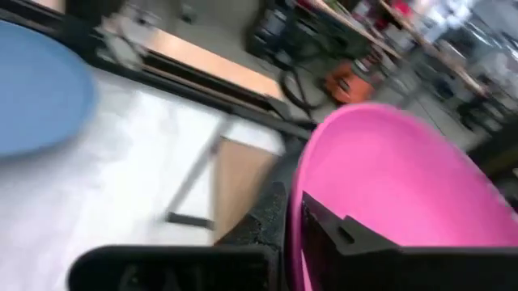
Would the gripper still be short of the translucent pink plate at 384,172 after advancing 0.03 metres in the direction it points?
yes

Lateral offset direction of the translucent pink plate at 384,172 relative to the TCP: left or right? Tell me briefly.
Horizontally, the translucent pink plate at 384,172 is offset from the gripper to the right.

